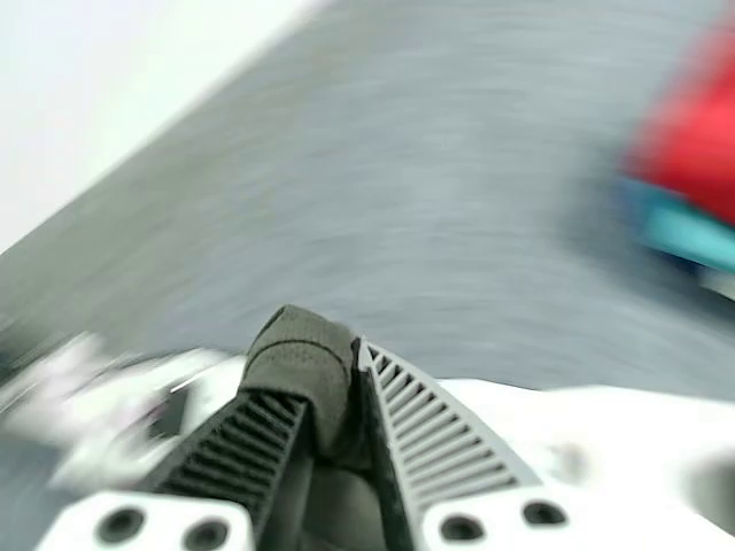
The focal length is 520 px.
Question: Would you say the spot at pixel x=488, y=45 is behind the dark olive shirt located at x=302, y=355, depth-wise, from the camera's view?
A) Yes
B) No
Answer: A

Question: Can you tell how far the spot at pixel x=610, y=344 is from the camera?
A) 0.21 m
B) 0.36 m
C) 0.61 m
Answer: B

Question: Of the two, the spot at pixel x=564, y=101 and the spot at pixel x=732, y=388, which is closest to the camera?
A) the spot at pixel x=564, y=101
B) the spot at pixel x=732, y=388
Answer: B

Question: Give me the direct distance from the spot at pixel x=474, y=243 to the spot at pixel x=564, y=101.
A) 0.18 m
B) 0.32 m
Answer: A

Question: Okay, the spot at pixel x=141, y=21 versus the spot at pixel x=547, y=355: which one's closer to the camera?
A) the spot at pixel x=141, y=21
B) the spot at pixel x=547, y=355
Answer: B

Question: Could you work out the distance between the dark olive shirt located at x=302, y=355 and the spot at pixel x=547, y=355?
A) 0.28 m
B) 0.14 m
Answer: A

